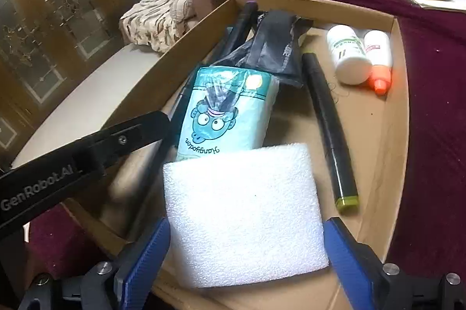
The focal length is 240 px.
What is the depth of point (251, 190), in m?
0.117
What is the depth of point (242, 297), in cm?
11.8
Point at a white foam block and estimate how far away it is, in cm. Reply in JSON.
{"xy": [246, 214], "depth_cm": 11.6}
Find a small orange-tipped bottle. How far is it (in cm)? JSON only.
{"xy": [378, 58], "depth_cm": 17.0}
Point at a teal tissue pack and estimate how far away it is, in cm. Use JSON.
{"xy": [226, 113], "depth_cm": 14.2}
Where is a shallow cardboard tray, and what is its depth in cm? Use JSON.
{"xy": [394, 136], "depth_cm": 13.1}
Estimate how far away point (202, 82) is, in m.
0.151
